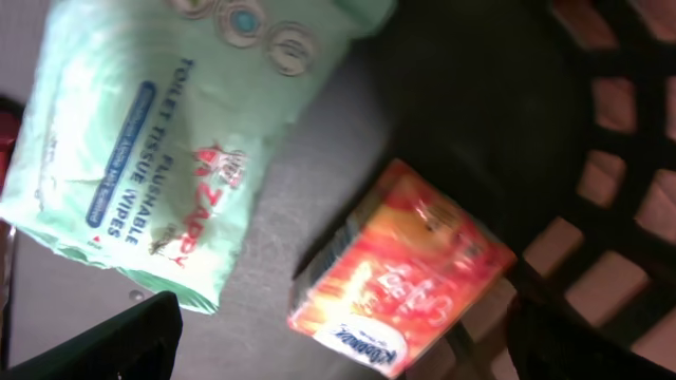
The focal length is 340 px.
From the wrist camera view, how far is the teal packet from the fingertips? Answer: Approximately 8 cm.
